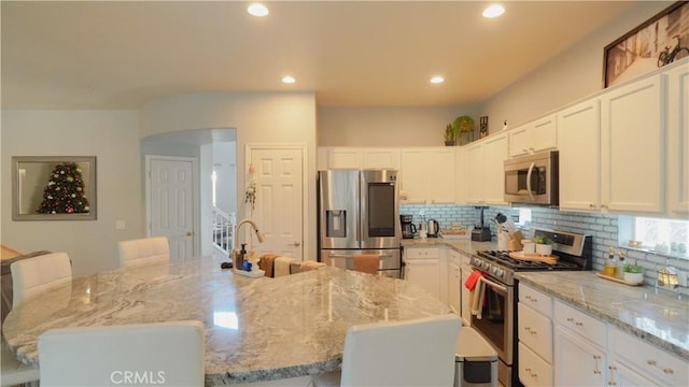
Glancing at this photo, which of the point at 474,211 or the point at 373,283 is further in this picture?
the point at 474,211

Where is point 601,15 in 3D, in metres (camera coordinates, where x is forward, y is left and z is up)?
(2.57, -1.82, 1.26)

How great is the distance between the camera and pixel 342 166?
4.67 meters

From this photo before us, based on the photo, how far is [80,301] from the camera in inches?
73.7

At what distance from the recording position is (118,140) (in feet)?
17.2

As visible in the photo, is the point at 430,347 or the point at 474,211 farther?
the point at 474,211

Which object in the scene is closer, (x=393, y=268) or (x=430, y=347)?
(x=430, y=347)

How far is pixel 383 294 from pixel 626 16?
100 inches

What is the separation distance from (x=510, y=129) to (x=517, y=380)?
2.19 metres

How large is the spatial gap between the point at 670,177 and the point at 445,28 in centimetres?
169

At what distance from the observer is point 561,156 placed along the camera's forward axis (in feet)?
8.98

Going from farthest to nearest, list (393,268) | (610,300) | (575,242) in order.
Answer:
(393,268) > (575,242) > (610,300)

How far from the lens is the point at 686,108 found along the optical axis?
1.76m

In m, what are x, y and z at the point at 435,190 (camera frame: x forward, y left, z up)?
(4.78, -1.20, 0.04)

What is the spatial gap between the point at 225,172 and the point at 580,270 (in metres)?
9.41

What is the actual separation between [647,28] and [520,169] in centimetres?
128

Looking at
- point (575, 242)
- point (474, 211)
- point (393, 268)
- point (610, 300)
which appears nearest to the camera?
point (610, 300)

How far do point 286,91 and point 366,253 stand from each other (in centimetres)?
212

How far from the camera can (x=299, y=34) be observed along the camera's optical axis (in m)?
2.79

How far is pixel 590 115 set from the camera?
2.42m

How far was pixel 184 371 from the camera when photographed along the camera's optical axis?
108 cm

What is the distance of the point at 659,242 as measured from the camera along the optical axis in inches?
91.5

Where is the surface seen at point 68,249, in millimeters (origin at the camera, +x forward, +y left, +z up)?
(5199, 3949, -808)
